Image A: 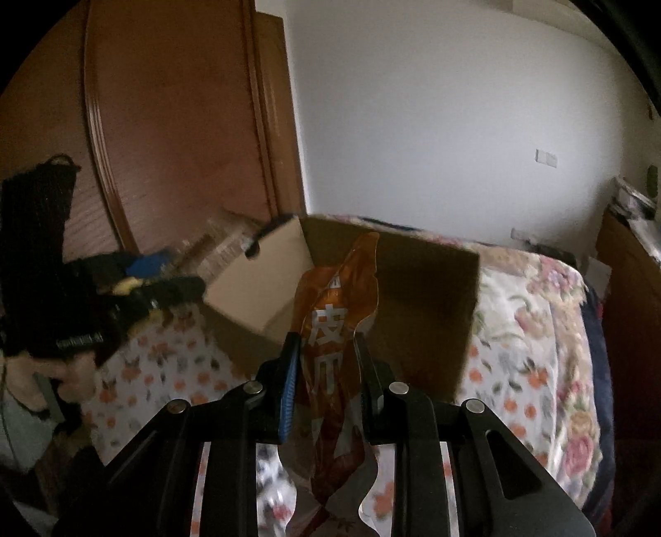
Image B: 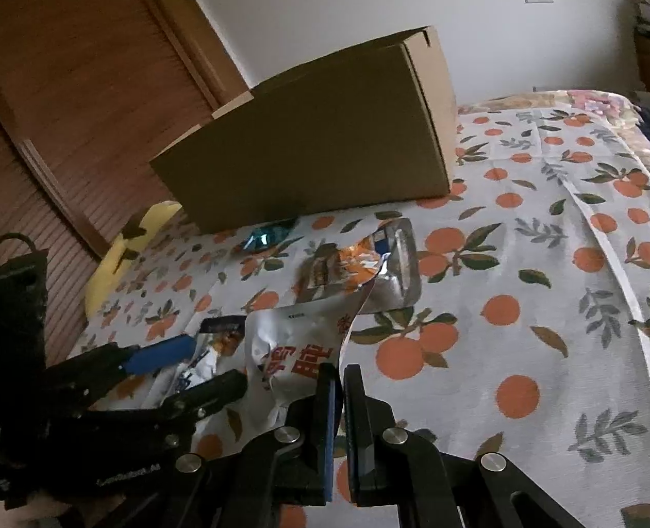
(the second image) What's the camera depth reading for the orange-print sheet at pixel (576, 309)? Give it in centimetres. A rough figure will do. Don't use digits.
Twelve centimetres.

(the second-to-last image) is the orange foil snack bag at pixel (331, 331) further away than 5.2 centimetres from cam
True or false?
True.

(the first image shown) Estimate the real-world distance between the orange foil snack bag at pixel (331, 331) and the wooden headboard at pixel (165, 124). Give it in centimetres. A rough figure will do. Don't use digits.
Ninety-one centimetres.

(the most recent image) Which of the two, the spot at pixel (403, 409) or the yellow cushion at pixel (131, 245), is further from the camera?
The yellow cushion at pixel (131, 245).

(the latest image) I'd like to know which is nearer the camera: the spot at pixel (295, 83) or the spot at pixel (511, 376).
The spot at pixel (511, 376).

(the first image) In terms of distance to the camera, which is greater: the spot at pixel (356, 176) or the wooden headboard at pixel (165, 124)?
The spot at pixel (356, 176).

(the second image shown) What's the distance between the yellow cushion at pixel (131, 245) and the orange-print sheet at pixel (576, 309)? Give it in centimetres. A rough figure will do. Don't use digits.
Eighty-three centimetres.

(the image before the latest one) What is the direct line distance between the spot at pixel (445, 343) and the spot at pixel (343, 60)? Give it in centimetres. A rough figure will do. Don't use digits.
Two hundred centimetres.

